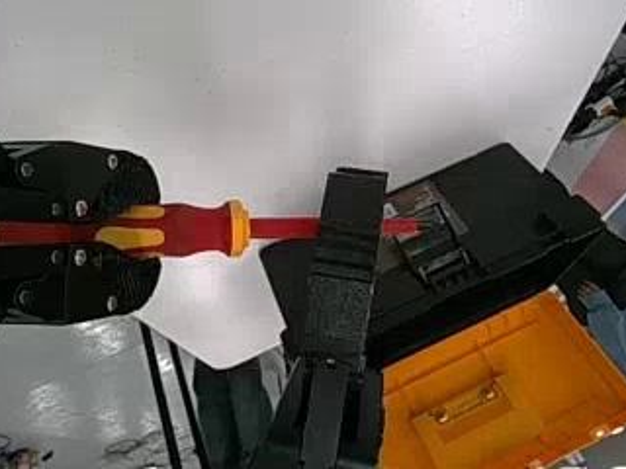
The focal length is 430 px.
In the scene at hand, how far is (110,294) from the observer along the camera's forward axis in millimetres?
155

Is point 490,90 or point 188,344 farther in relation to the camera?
point 188,344

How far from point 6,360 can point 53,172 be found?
2.182 m

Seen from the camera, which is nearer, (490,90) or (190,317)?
(490,90)

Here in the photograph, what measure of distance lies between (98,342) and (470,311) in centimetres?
192.1

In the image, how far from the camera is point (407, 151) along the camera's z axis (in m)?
0.455

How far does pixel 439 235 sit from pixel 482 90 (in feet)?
0.493

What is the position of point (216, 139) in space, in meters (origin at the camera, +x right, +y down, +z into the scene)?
(-0.077, -0.075, 0.332)

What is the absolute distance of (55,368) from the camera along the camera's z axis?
6.641ft

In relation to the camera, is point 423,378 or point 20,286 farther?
point 423,378

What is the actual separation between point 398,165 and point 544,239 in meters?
0.167

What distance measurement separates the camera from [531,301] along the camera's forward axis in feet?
2.042

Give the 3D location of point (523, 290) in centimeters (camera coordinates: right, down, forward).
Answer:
(28.5, 7.6, 58.5)

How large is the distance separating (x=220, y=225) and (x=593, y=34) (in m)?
0.450

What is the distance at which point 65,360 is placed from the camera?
199.8 cm

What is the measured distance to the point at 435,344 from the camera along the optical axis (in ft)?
1.866

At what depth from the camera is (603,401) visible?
21.15 inches

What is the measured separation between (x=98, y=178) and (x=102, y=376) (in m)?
2.529

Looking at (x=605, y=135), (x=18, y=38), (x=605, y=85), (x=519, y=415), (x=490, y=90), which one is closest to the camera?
(x=18, y=38)

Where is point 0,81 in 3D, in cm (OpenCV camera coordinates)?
(-17.6, -8.7, 23.1)

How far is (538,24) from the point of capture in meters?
0.381

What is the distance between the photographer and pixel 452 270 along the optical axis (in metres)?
0.432

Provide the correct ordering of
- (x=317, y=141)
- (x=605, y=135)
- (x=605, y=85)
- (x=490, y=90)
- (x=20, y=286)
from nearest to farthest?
(x=20, y=286) → (x=317, y=141) → (x=490, y=90) → (x=605, y=85) → (x=605, y=135)
